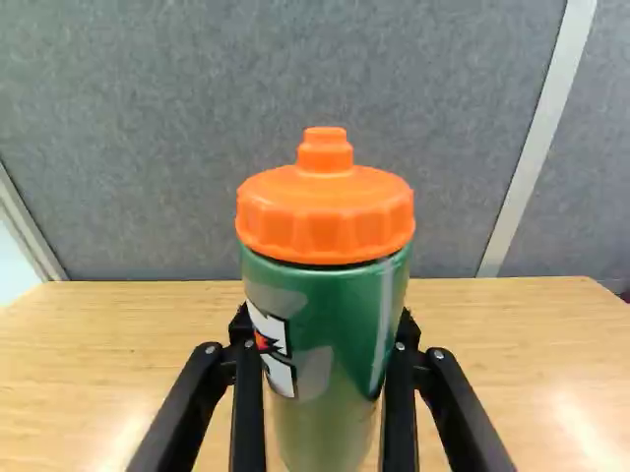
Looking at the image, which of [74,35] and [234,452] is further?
[74,35]

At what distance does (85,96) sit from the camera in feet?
1.009

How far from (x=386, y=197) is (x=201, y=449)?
0.937 feet

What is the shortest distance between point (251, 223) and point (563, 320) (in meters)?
0.487

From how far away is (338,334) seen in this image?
0.081 meters

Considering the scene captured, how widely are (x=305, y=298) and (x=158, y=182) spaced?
0.406 metres

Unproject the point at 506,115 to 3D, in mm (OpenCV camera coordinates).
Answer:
(260, -185, 327)

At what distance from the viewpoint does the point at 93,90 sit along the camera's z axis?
0.999 feet

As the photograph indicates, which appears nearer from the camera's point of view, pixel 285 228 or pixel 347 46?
pixel 285 228

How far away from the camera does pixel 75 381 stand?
269mm

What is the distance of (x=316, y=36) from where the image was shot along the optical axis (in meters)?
0.283

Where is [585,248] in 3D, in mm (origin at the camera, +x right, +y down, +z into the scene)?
(507, 6, 440)

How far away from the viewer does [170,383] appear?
0.270m

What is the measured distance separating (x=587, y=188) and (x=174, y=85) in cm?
65.4

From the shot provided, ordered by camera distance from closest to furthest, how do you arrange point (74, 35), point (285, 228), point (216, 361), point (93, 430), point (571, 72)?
point (285, 228)
point (216, 361)
point (93, 430)
point (74, 35)
point (571, 72)

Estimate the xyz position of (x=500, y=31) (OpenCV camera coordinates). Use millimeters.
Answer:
(219, -264, 279)

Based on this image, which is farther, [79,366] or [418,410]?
[79,366]

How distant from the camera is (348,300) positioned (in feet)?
0.255

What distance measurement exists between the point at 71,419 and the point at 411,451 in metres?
0.353

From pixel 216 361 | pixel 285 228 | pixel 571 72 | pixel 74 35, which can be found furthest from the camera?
pixel 571 72

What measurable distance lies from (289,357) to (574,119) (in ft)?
1.645

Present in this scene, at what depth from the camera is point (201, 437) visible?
0.327ft

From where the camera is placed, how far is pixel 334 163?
8.1cm
